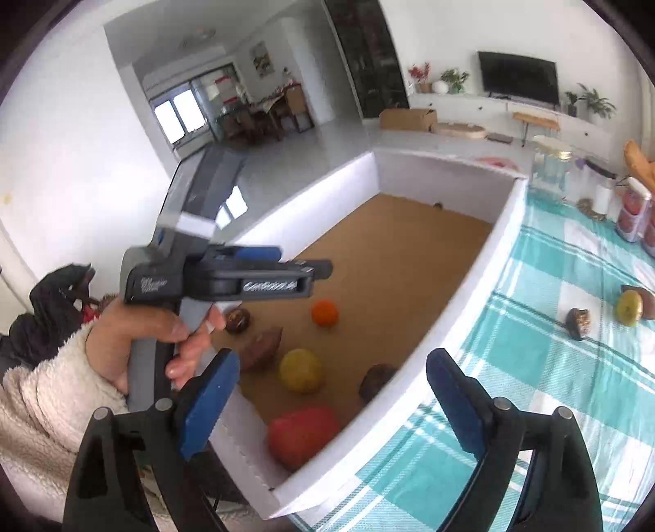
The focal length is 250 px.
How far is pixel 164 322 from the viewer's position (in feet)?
0.397

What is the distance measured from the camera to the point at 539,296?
240 millimetres

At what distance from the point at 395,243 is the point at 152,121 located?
11.126 ft

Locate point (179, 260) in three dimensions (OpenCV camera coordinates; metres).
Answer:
(-0.088, -0.012, 0.127)

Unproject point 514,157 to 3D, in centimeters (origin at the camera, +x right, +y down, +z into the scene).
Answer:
(151.5, -103.0, 149.2)

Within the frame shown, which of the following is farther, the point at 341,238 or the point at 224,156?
the point at 341,238

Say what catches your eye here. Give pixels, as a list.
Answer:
- box (450, 323)
- dark fruit (577, 323)
- yellow-green fruit (630, 307)

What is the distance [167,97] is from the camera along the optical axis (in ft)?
9.887

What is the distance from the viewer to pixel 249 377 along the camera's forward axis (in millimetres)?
281

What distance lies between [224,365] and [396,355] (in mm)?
199

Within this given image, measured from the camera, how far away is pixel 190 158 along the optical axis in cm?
12.5

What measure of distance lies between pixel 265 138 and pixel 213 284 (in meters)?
4.779

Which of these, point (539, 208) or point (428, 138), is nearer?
point (539, 208)

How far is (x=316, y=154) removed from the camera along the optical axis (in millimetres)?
2626

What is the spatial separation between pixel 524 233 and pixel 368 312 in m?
0.293

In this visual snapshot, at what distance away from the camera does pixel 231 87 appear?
379.4cm

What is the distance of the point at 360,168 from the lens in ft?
1.515

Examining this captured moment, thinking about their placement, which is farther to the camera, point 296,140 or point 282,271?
point 296,140
